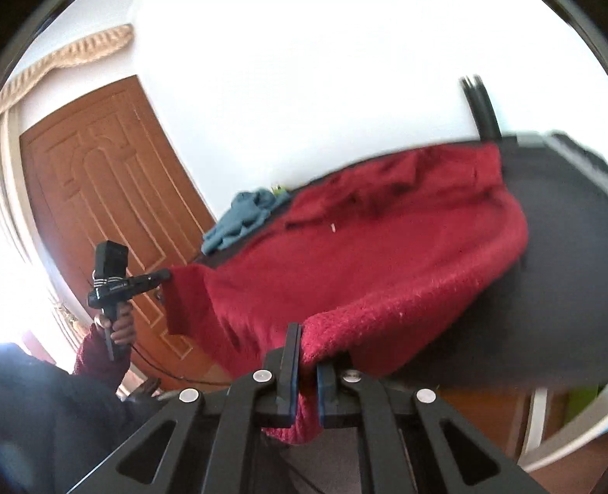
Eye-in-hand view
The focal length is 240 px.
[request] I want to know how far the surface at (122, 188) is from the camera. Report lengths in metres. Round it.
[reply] 1.09 metres.
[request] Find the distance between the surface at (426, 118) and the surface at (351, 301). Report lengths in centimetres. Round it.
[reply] I get 64 centimetres.
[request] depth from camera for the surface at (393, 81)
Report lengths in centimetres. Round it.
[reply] Maybe 54 centimetres.
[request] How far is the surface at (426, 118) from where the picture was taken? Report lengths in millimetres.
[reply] Looks like 561 millimetres.
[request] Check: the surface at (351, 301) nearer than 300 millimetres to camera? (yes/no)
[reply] yes
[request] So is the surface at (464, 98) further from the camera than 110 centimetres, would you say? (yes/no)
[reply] no
